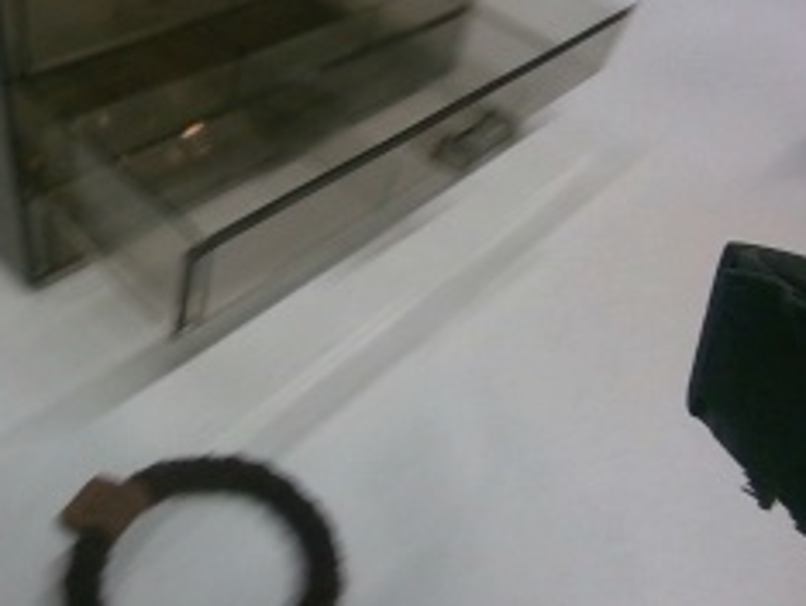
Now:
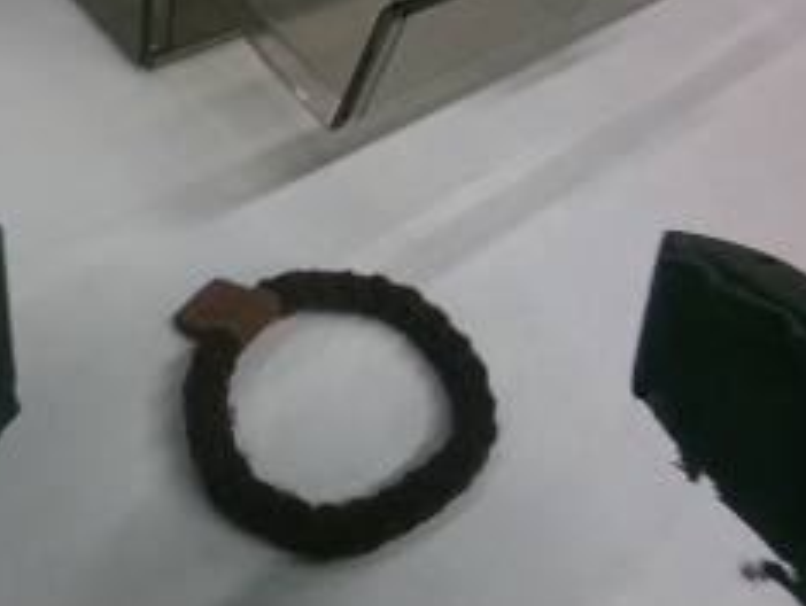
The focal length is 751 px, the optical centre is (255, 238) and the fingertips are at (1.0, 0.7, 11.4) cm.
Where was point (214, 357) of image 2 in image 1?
[90, 551]
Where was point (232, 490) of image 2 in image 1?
out of view
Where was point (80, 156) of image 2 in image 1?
out of view
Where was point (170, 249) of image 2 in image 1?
[57, 452]
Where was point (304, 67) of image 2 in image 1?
[144, 290]
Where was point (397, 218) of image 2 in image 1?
[259, 396]
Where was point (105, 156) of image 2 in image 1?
out of view
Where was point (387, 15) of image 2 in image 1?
[189, 257]
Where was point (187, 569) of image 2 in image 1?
out of view
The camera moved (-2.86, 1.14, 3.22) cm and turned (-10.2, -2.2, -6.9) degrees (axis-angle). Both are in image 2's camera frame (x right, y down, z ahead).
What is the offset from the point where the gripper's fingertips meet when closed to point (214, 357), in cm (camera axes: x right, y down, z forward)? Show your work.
Match in image 1: (90, 551)
Lens distortion: small
Without the rotation = (90, 551) rotated by (10.2, 2.2, 6.9) degrees = (101, 383)
Shift in x = 101 - 214 = -113 px
Pixels from centre = 101 - 255 = -154 px
Depth = (focal length * move right - pixels from centre * move ahead) / shift = (751 * (-2.86) - (-154) * 3.22) / (-113) = (-2147.86 - (-495.88)) / (-113) = -1651.98 / (-113) = 14.6 cm
Right of the camera = (x - centre x) * depth / focal length = (214 - 255) * 14.6 / 751 = -0.8 cm
Down from the camera = (y - centre y) * depth / focal length = (357 - 238) * 14.6 / 751 = 2.3 cm
From the fingertips = (right, down, depth) - fingertips = (-0.8, 2.3, 14.6) - (1.0, 0.7, 11.4) = (-1.8, 1.6, 3.2) cm
Between the fingers? no
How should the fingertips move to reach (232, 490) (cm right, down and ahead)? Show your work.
Match in image 1: out of view, so can't triangulate
Depth by eye ≈ 13.5 cm
Right of the camera = (x - centre x) * depth / focal length = (232 - 255) * 13.5 / 751 = -0.4 cm
Down from the camera = (y - centre y) * depth / focal length = (490 - 238) * 13.5 / 751 = 4.5 cm
From the fingertips = (right, down, depth) - fingertips = (-0.4, 4.5, 13.5) - (1.0, 0.7, 11.4) = (-1.4, 3.8, 2.1) cm
Between the fingers? no
